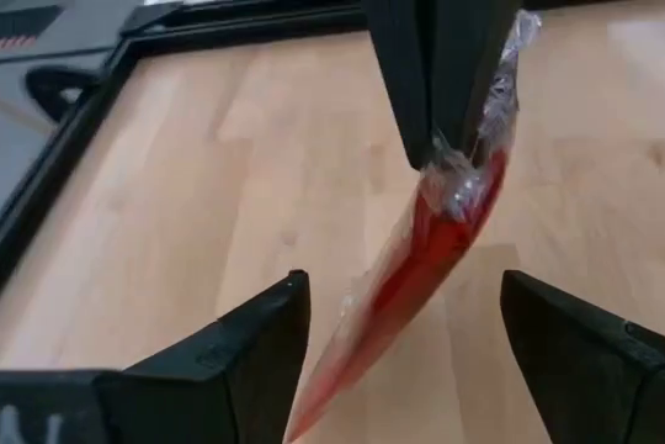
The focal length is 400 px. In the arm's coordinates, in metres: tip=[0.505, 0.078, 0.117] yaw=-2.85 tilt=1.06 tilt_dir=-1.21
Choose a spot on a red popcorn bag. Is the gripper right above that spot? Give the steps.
Red popcorn bag: pixel (435, 234)
Going straight down, the gripper lands at: (410, 295)
Error right in the picture ≈ 0.006 m
Error up in the picture ≈ -0.007 m (as if seen from straight overhead; perspective puts the point's pixel above the landing spot)
Picture right, in the arm's axes = (cos(yaw), sin(yaw)) = (cos(-2.85), sin(-2.85)) = (-0.958, -0.287)
Picture up, in the arm's axes = (-sin(yaw), cos(yaw)) = (0.287, -0.958)
Move = error right × picture right + error up × picture up = 0.006 × (-0.958, -0.287) + (-0.007) × (0.287, -0.958) = (-0.008, 0.005) m
Target = tip + move = (0.505, 0.078) + (-0.008, 0.005) = (0.497, 0.083) m
Length of the move = √((-0.008)² + 0.005²) = 0.009 m
Lined up (within 0.02 m)? 0.009 < 0.02, so yes
